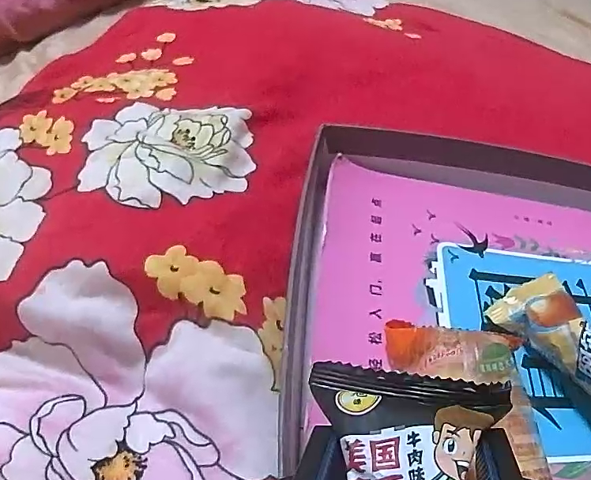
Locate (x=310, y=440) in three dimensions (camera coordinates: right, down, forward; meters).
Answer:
(0.002, 0.045, 0.103)

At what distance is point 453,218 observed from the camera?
0.811 ft

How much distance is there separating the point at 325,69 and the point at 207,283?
9.74 inches

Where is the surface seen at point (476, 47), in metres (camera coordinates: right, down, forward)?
(0.175, -0.208, 0.458)

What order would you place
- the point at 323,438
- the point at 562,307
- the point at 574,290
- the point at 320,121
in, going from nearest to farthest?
the point at 323,438
the point at 562,307
the point at 574,290
the point at 320,121

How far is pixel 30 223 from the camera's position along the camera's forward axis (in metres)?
0.216

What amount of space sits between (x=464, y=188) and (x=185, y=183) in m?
0.152

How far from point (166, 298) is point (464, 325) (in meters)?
0.125

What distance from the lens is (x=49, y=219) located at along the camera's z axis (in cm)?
21.7

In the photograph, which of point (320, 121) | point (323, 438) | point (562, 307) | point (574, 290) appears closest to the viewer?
point (323, 438)

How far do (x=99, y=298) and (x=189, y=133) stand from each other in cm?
11.5

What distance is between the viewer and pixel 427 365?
158 millimetres

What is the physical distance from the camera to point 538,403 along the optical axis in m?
0.168

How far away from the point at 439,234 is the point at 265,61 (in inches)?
8.47

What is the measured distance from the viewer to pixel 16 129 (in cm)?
26.8

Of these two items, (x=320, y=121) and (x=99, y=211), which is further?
(x=320, y=121)

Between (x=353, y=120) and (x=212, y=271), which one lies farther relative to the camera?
(x=353, y=120)

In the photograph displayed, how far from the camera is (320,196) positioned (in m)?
0.238

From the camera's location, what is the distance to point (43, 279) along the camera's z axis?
7.42 inches

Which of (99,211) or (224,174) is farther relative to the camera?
(224,174)

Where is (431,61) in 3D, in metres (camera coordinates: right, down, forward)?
(0.115, -0.167, 0.414)

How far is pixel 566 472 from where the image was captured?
0.477 ft

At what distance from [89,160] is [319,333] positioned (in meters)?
0.159
